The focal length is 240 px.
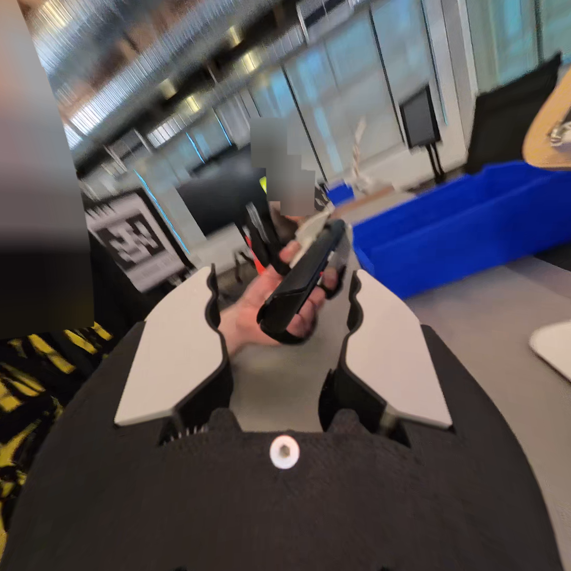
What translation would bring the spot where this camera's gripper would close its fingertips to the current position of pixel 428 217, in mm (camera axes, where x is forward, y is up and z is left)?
(368, 137, -306)

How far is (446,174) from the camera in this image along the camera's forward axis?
4.33 m

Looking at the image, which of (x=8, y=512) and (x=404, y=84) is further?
(x=404, y=84)

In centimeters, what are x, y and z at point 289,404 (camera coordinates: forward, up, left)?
(30.3, -15.0, -0.5)

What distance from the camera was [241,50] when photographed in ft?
12.08

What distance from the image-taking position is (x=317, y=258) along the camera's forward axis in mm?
176

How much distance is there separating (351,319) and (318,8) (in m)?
4.83

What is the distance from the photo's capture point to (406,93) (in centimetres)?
413.4

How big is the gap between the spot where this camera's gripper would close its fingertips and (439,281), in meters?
0.33

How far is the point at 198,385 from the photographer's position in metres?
0.07

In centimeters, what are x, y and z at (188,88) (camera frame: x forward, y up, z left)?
(405.2, 333.7, 164.2)

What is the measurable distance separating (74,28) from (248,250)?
3.27m

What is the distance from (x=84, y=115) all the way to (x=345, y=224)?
4.22m

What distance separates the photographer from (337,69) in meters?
4.11

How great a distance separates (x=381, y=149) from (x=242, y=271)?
3.53 m

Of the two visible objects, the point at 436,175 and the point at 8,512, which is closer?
the point at 8,512

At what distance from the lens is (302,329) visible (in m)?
0.29

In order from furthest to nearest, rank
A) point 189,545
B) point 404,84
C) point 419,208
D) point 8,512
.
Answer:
point 404,84
point 419,208
point 8,512
point 189,545

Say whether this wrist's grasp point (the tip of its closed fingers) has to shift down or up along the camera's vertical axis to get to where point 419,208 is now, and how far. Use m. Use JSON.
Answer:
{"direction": "up", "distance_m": 0.156}

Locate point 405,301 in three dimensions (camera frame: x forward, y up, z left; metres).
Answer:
(0.383, -0.026, -0.192)

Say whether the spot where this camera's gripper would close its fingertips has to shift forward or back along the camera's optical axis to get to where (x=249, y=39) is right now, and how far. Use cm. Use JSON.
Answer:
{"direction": "forward", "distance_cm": 345.0}

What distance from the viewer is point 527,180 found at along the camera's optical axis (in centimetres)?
39.2

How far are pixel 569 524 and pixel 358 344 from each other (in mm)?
183

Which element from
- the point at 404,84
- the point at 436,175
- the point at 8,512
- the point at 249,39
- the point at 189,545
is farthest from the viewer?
the point at 404,84

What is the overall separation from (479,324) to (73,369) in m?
0.53

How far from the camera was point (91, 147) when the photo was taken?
11.051 feet

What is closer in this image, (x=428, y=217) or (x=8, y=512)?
(x=8, y=512)
